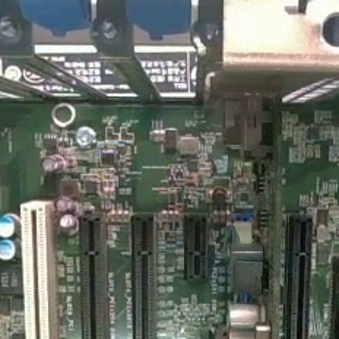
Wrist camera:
**Camera-to-surface at (42, 119) range?**
230 millimetres

**Looking at this photo, what's the depth of the metal bracket at pixel (288, 28)?**
113 millimetres

**Tell me how far into the scene the surface at (104, 331) sits, measured from the camera.**
230 millimetres

**the depth at the surface at (64, 99)?**
228 millimetres

**What's the depth of the surface at (50, 167) in this frame?**
224 millimetres

**Report the point-to-point distance between the surface at (0, 311) and the metal bracket at pixel (288, 28).**
172 millimetres

**Taking depth into account, what's the distance between the surface at (17, 272) and the surface at (104, 331)?**
42 millimetres

